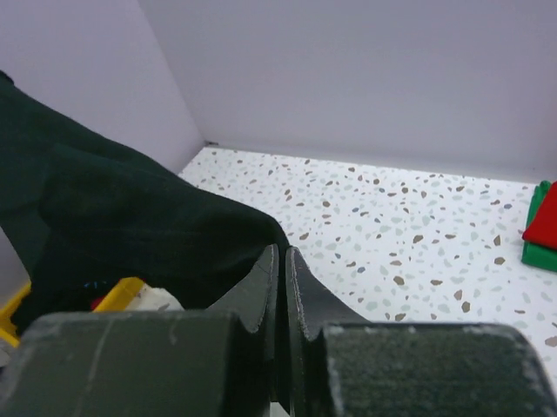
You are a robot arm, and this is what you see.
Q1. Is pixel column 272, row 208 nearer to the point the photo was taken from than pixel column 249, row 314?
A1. No

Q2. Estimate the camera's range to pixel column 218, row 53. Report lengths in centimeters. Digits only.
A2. 85.5

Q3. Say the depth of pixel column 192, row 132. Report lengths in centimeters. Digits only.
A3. 108.6

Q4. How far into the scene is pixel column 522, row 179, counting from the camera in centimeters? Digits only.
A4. 69.8

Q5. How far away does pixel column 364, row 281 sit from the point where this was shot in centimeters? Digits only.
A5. 62.9

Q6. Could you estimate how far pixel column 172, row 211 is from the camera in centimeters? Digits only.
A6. 16.8

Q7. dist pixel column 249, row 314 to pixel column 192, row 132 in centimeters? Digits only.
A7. 108.6

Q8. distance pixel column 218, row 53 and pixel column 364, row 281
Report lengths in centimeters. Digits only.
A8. 65.4

